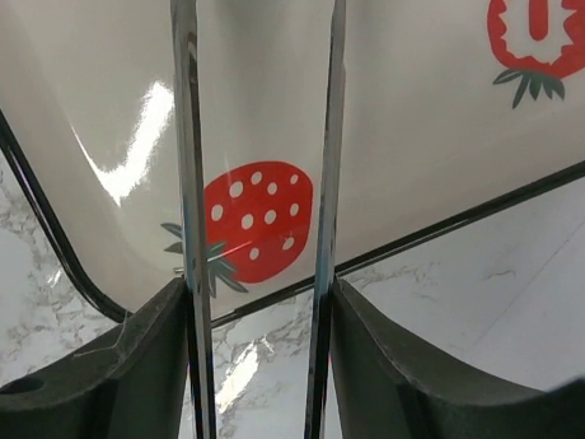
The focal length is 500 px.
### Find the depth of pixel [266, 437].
22.1cm.

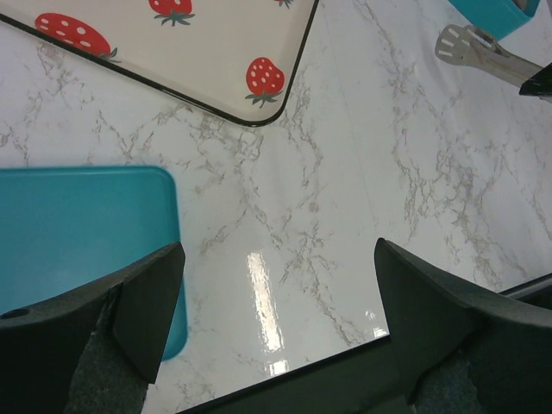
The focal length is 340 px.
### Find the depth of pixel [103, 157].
32.5cm.

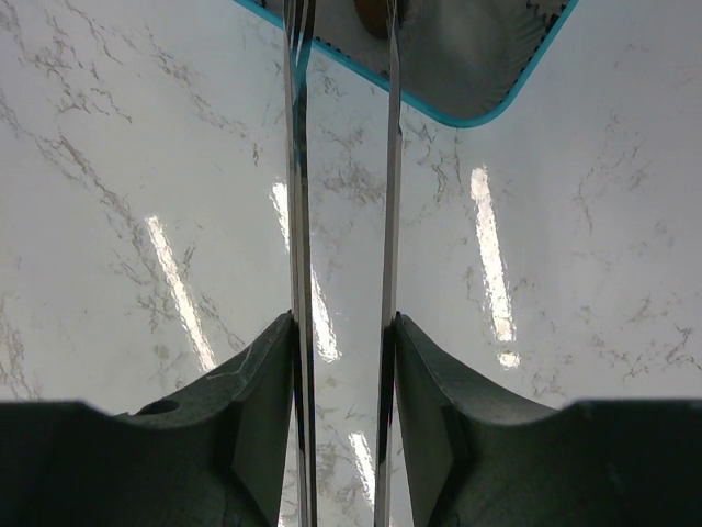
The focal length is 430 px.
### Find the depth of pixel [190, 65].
24.7cm.

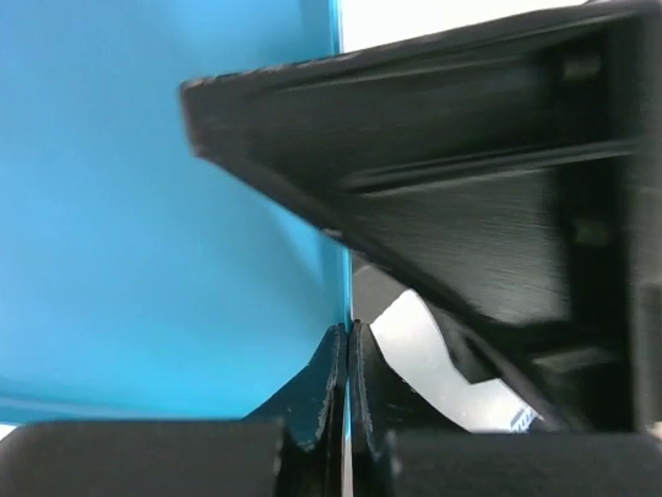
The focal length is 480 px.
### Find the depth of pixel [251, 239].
15.5cm.

